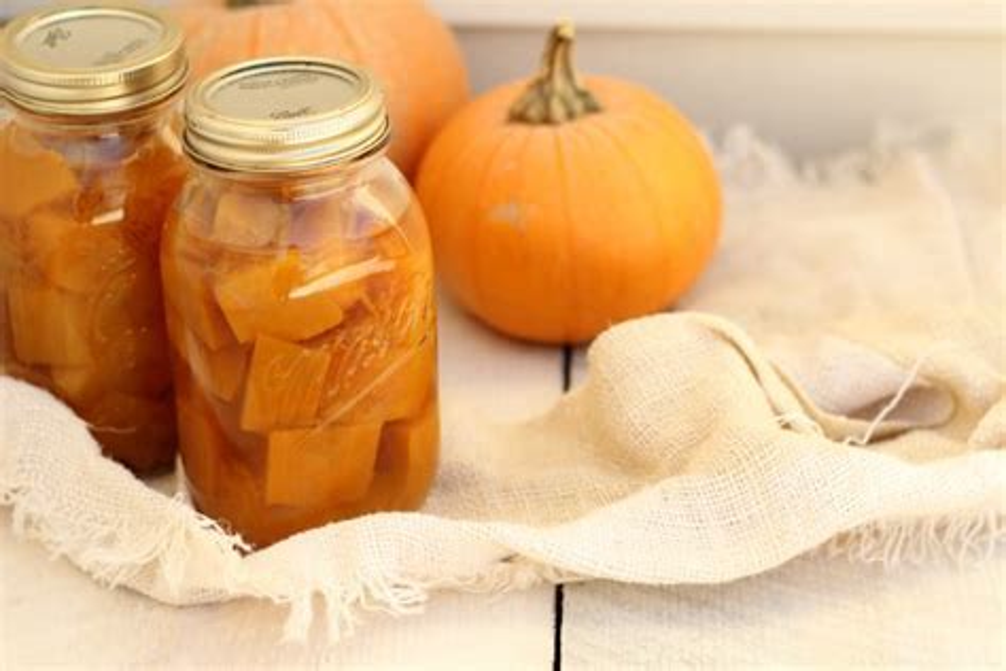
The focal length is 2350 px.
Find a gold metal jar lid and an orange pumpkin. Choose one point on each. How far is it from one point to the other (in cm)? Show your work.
Gold metal jar lid: at (285, 115), depth ≈ 82.0 cm
Orange pumpkin: at (569, 202), depth ≈ 98.2 cm
Gap in the image plane ≈ 10.6 cm
Depth gap = 98.2 − 82.0 = 16.2 cm
Total distance = √(gap in the image plane² + depth gap²) = √(10.6² + 16.2²) = 19.4 cm
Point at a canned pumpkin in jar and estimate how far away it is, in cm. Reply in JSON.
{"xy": [298, 304], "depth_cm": 82.9}
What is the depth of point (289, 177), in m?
0.813
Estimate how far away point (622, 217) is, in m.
0.983
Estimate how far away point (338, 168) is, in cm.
82.0
